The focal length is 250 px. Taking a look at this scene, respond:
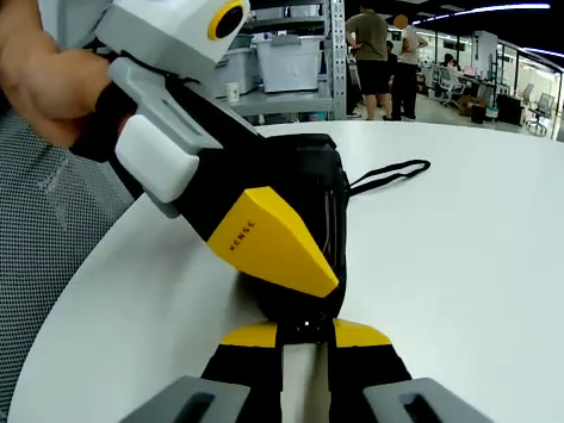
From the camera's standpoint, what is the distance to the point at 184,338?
0.412 ft

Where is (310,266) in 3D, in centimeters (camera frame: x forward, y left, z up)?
(8.7, -1.0, -1.9)

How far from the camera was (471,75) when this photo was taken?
3.271 meters

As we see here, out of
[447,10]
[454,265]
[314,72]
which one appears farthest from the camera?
[447,10]

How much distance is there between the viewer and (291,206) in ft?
0.333

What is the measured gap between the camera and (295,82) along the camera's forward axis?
101.4cm

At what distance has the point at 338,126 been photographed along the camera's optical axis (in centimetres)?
42.5

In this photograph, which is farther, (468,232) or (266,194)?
(468,232)

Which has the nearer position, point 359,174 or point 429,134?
point 359,174

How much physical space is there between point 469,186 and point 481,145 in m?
0.186

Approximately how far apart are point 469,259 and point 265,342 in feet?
0.500

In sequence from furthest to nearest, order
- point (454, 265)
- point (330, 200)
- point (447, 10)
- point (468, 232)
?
point (447, 10), point (468, 232), point (454, 265), point (330, 200)

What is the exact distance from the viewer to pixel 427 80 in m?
4.067

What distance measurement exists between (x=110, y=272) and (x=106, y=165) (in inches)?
6.10

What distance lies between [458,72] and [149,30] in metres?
5.261

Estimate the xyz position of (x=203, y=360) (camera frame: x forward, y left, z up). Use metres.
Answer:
(0.114, 0.044, -0.080)

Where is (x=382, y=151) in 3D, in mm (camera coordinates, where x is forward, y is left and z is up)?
(313, -134, 80)

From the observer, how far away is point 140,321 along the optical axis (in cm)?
13.5

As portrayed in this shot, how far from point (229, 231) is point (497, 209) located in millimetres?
249

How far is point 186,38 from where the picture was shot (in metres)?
0.094

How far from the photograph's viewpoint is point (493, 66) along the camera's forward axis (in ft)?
9.786

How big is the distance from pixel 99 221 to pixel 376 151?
364mm

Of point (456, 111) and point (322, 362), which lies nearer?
point (322, 362)
